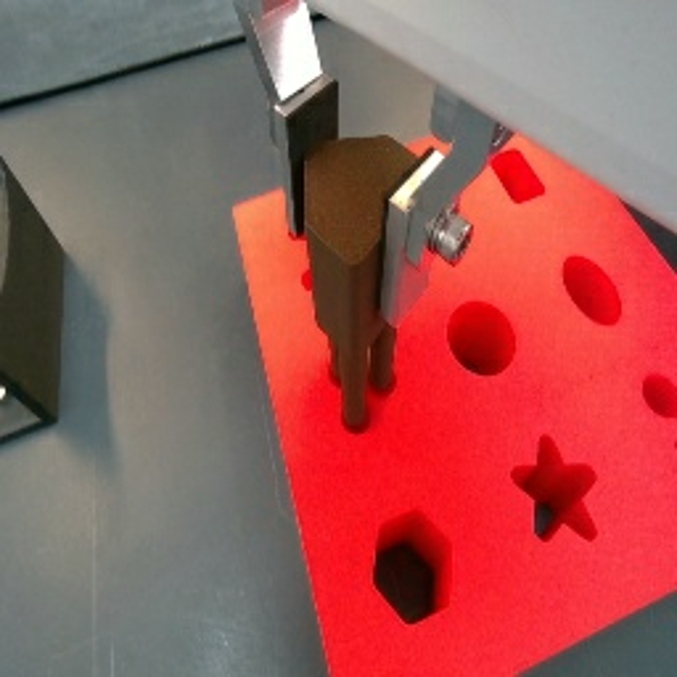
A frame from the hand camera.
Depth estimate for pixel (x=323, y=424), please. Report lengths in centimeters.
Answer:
20.2 centimeters from the camera.
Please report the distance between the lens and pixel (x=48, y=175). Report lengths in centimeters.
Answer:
Estimated at 36.6 centimeters.
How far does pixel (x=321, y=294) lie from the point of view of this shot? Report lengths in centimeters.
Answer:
Maybe 14.2 centimeters.
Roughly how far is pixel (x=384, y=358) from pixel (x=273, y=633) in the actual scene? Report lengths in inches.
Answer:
Estimated: 4.8 inches.
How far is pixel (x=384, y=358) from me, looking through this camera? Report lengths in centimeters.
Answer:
Roughly 19.0 centimeters.
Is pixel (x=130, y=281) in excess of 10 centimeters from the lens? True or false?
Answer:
true
